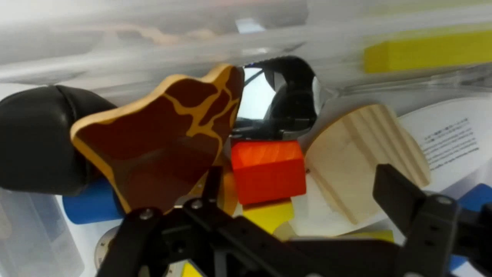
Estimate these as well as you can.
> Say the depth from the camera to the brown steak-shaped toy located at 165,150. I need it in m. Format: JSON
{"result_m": 0.14}
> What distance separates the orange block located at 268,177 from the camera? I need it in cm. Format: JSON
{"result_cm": 17}
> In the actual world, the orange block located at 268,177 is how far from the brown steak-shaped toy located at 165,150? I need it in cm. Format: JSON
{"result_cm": 6}
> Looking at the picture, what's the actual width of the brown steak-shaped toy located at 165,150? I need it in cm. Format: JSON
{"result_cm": 8}
